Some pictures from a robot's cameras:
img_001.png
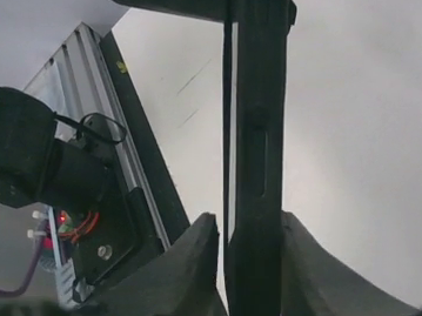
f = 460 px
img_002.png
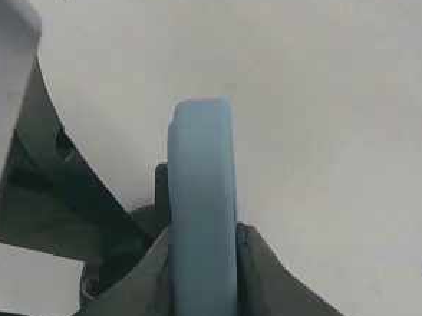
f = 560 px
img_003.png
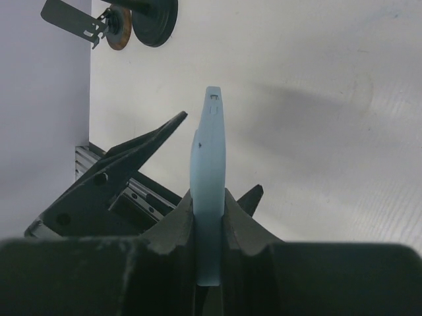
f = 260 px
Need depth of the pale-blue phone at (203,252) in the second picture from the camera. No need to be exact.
11cm.
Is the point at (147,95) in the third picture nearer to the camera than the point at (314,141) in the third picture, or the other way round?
The point at (314,141) in the third picture.
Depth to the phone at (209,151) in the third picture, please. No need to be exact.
11cm.
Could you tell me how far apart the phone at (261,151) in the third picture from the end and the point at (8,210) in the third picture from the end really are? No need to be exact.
58cm.
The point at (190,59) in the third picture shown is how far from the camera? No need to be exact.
41cm.
